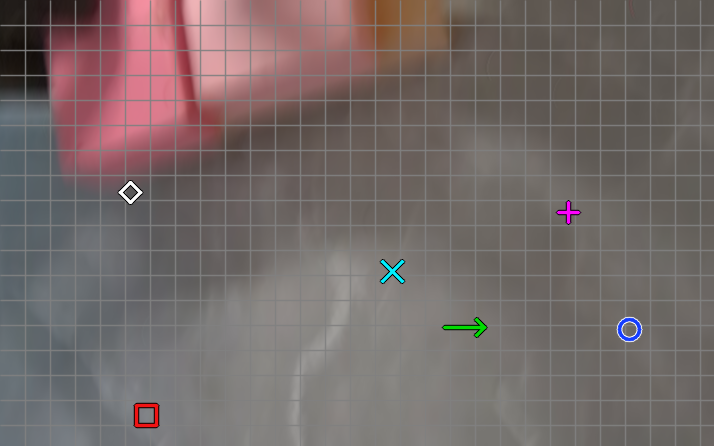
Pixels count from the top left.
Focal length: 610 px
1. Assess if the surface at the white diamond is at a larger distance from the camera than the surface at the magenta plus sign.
yes
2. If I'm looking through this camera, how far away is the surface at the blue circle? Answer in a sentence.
In camera coordinates, the surface at the blue circle has a depth of 109 millimeters.
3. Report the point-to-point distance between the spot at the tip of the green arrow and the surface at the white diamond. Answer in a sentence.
Measured point to point, the spot at the tip of the green arrow and the surface at the white diamond are 82 millimeters apart.
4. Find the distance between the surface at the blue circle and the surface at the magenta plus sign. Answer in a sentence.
Between the surface at the blue circle and the surface at the magenta plus sign, the distance is 20 millimeters.
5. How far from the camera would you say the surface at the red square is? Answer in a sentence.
By my estimate, the surface at the red square is 131 millimeters from the camera.
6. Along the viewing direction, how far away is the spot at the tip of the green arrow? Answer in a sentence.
Measured from the camera, the spot at the tip of the green arrow is 114 millimeters away.
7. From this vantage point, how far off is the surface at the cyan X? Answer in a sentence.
Along the camera's viewing axis, the surface at the cyan X is 119 millimeters out.
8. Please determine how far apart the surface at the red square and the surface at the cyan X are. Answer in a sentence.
The distance separating the surface at the red square and the surface at the cyan X is roughly 63 millimeters.
